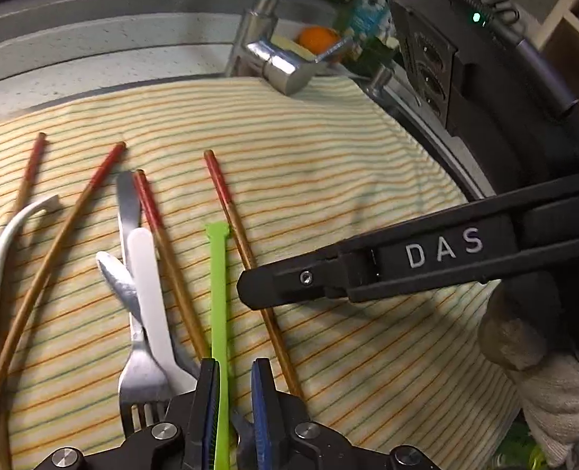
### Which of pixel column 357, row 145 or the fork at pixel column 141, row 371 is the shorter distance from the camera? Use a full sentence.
Of pixel column 357, row 145 and the fork at pixel column 141, row 371, the shallower in depth is the fork at pixel column 141, row 371.

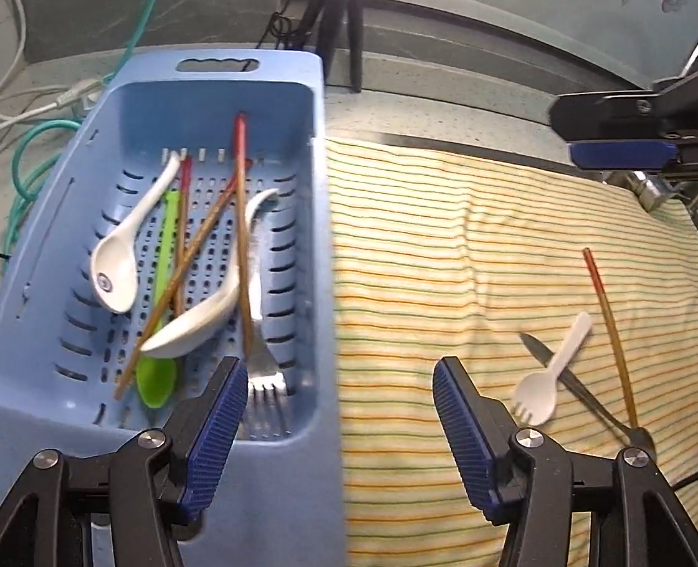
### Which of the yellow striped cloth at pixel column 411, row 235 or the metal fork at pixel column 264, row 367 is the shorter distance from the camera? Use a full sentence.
Of the yellow striped cloth at pixel column 411, row 235 and the metal fork at pixel column 264, row 367, the shallower in depth is the metal fork.

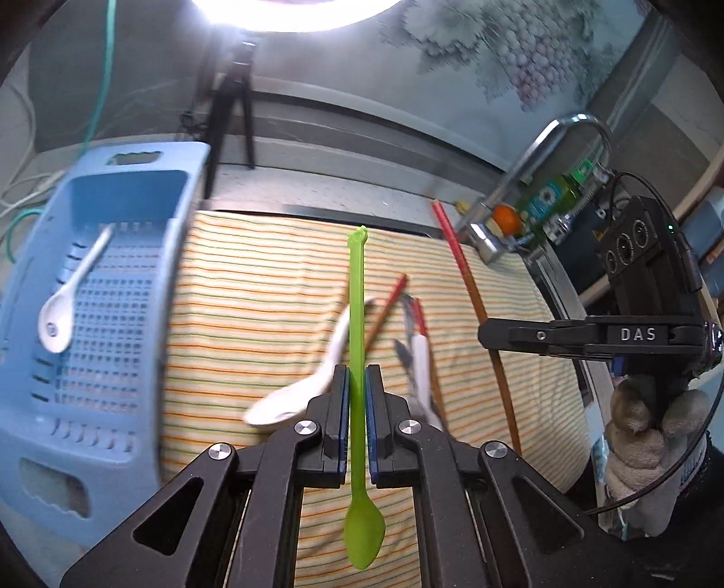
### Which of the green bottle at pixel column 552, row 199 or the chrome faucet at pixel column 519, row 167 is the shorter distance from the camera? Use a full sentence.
Of the green bottle at pixel column 552, row 199 and the chrome faucet at pixel column 519, row 167, the shallower in depth is the chrome faucet.

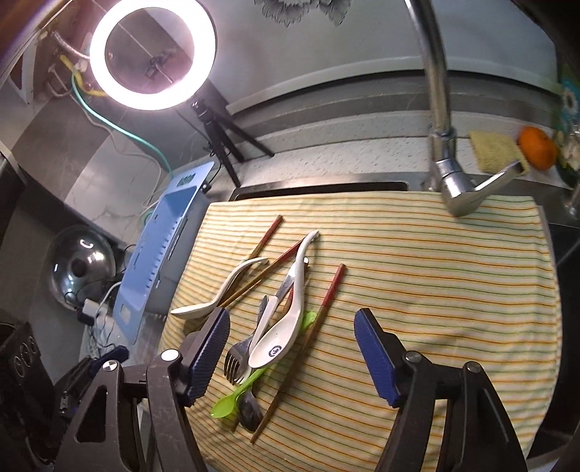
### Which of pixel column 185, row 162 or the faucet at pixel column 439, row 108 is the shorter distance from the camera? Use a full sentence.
Of pixel column 185, row 162 and the faucet at pixel column 439, row 108, the shallower in depth is the faucet at pixel column 439, row 108.

